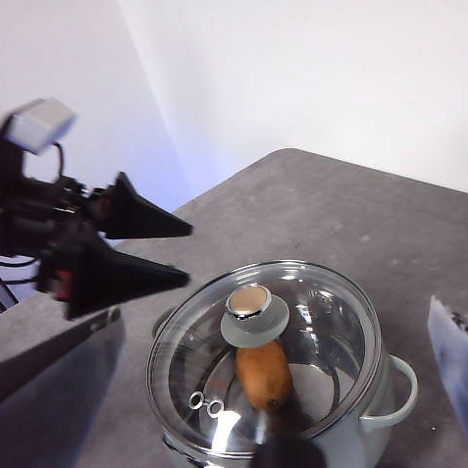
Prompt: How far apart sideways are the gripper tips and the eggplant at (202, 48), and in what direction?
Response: No eggplant in view, so I can't say.

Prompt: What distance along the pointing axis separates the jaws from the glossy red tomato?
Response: I don't see any glossy red tomato in this image.

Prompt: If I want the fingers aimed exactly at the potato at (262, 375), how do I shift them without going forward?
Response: Adjust 0.018 m to the left and 0.228 m down.

